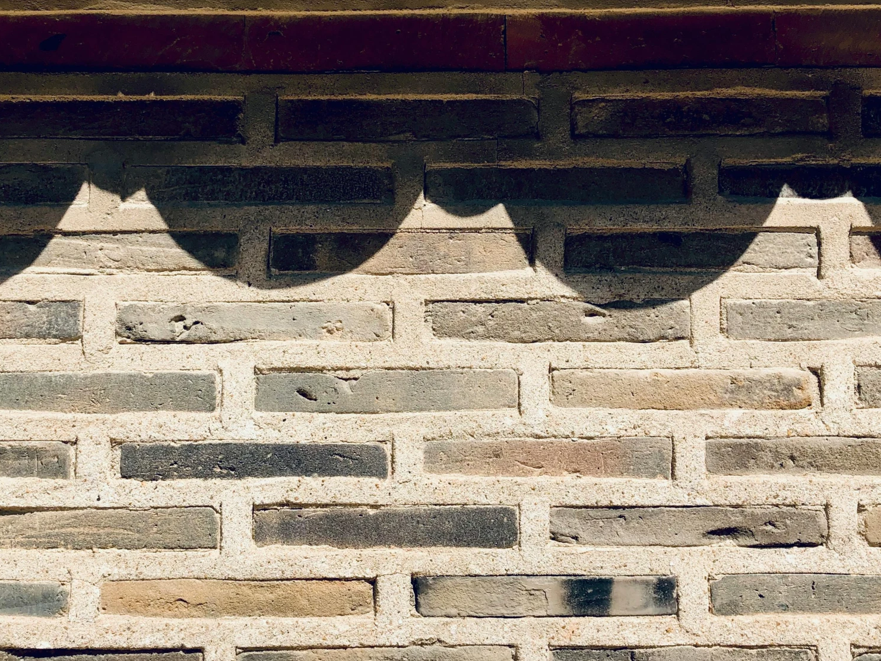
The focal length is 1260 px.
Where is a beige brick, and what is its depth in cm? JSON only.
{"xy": [684, 389], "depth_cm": 89.1}
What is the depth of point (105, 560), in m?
0.868
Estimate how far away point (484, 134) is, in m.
0.912
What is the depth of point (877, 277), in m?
0.902
